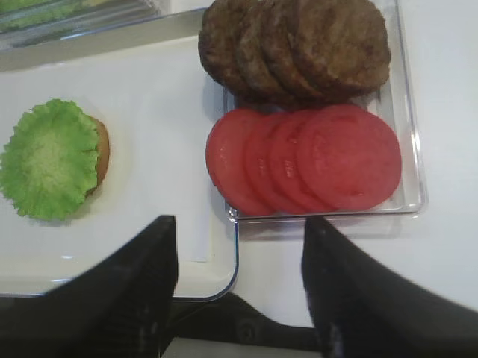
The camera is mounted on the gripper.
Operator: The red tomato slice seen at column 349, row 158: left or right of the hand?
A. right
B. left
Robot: A. right
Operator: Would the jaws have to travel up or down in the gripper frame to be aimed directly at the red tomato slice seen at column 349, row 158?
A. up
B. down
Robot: B. down
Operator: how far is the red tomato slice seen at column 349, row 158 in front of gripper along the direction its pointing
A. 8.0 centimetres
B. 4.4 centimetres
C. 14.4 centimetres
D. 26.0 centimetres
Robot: C. 14.4 centimetres
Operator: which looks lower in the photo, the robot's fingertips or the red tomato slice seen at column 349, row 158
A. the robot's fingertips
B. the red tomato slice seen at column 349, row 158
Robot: A. the robot's fingertips
